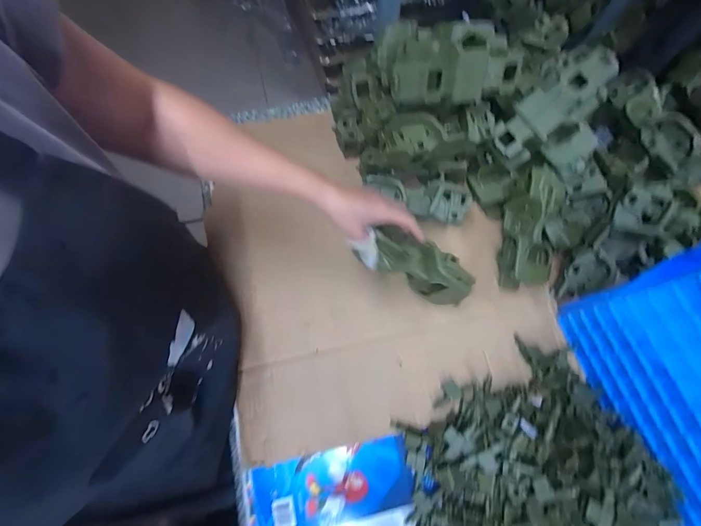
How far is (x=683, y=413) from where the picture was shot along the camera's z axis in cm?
35.1

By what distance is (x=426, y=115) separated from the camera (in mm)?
466

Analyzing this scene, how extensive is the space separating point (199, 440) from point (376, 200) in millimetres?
341

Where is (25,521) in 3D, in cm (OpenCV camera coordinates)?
(-16.2, 12.9, 16.7)

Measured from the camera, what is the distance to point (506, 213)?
0.529 m

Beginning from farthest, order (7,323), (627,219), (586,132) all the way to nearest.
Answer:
1. (586,132)
2. (627,219)
3. (7,323)

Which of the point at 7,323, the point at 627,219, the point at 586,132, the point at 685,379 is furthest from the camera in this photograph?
the point at 586,132

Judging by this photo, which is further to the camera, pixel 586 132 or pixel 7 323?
pixel 586 132

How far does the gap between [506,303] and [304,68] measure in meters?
1.649

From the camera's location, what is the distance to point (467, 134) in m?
0.483

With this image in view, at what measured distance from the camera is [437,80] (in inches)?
17.01

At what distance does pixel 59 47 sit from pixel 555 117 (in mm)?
562

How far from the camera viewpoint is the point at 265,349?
20.51 inches

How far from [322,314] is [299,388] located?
119mm

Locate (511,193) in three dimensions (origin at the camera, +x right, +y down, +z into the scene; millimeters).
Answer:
(256, -110, 530)

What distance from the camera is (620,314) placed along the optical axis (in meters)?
0.395

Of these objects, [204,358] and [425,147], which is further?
[425,147]

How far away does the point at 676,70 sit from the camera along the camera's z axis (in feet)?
1.847

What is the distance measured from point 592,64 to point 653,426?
0.491m

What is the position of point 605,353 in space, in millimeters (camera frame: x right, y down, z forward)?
(335, 119, 439)

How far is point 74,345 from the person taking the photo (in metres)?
0.176

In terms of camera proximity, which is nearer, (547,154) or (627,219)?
(627,219)
